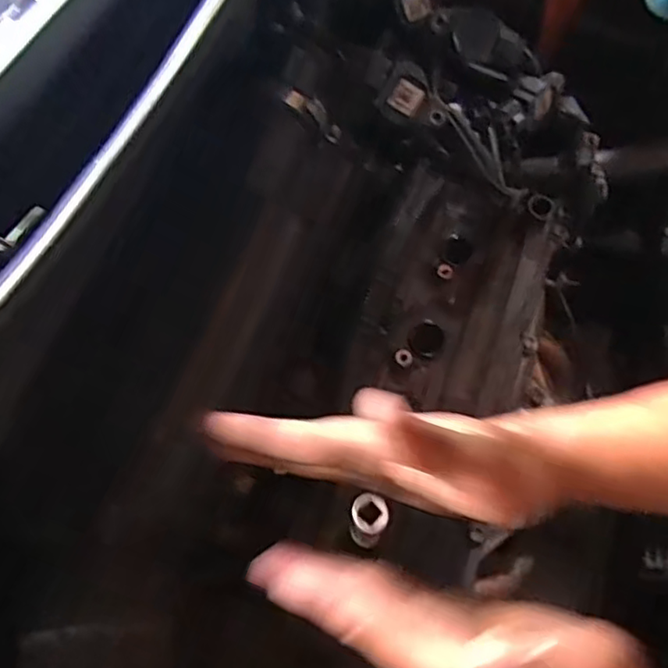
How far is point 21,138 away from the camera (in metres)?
0.349

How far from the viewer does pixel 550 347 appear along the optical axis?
611 mm

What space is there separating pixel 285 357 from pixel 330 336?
0.121 ft

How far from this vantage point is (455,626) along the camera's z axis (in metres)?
0.274

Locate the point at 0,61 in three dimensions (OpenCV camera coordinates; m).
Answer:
(-0.179, -0.147, 0.332)

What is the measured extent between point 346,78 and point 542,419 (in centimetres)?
27.1

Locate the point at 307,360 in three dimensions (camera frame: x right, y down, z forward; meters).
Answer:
(-0.018, 0.018, 0.444)

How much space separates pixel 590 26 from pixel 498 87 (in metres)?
0.221

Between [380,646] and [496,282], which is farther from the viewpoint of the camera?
[496,282]

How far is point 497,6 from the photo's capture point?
2.190 ft

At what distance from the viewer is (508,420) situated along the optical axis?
317mm

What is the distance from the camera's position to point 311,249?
1.422ft

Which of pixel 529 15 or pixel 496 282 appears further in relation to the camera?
pixel 529 15

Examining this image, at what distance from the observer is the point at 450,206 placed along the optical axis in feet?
1.709

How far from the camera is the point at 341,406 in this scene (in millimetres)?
455

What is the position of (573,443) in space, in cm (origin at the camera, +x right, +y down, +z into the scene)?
(11.9, 5.4, 31.0)

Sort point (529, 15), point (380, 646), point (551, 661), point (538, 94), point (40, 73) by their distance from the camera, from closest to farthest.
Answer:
1. point (551, 661)
2. point (380, 646)
3. point (40, 73)
4. point (538, 94)
5. point (529, 15)

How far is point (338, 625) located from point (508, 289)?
0.301 m

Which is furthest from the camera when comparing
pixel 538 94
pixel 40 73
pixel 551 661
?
pixel 538 94

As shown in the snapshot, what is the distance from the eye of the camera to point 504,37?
0.478 meters

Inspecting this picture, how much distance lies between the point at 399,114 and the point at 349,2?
25.1 centimetres

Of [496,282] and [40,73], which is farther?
[496,282]

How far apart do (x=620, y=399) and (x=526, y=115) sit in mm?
252
